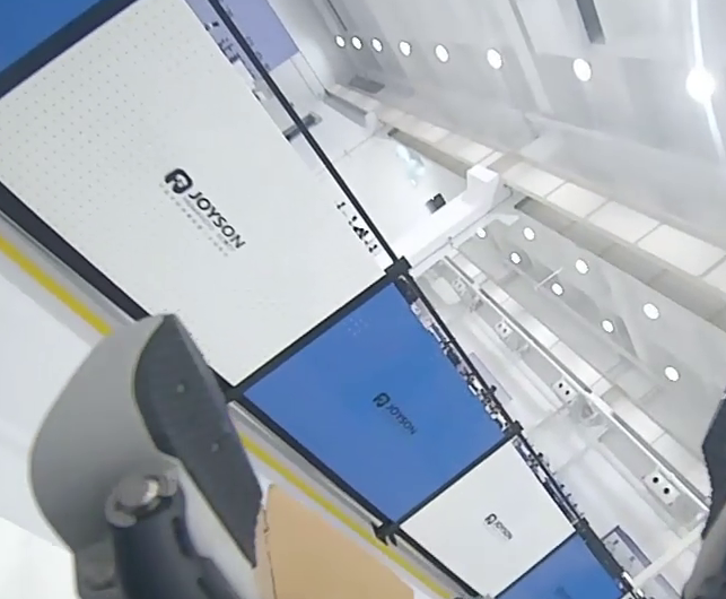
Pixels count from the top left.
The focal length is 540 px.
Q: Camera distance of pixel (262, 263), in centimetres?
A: 263.7
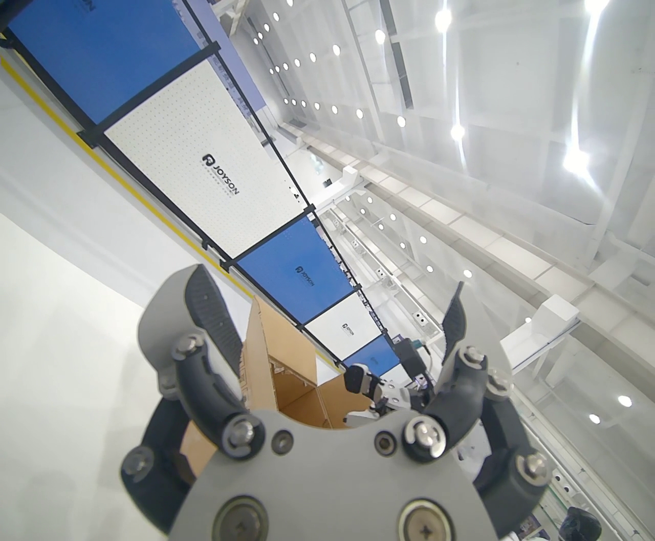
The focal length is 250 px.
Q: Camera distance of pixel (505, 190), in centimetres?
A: 769.3
